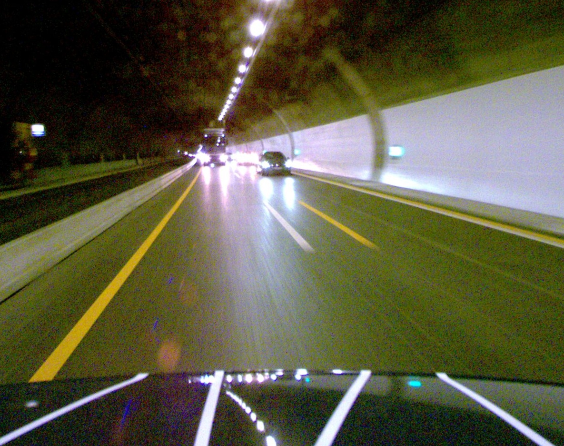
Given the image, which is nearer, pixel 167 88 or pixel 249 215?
pixel 249 215

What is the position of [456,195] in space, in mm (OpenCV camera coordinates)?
(4852, -878, 13215)

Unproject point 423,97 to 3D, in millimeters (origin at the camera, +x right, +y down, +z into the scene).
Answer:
(4481, -4059, 14294)

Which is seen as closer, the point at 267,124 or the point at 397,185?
the point at 397,185

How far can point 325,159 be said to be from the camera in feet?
92.5

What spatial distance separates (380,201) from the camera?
13.6 meters

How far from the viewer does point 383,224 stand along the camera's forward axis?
961 centimetres

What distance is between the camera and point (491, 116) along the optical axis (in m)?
11.5

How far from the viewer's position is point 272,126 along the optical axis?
4512 centimetres

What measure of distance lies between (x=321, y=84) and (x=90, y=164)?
63.0ft

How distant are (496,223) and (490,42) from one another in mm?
4111

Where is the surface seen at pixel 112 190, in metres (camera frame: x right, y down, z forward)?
(-7.56, -1.38, 18.40)

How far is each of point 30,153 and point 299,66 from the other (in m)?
14.1

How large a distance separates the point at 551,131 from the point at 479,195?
280 cm

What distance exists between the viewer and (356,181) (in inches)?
827

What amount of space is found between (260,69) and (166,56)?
247 inches

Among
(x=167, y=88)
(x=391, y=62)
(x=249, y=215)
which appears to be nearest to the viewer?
(x=249, y=215)

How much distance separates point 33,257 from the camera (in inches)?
202

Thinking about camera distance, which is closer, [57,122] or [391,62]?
[391,62]

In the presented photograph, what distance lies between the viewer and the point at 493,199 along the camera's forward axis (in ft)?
38.0

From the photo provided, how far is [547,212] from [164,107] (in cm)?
4661

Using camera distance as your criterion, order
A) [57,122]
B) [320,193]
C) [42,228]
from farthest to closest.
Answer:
[57,122] → [320,193] → [42,228]

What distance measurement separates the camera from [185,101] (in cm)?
5218
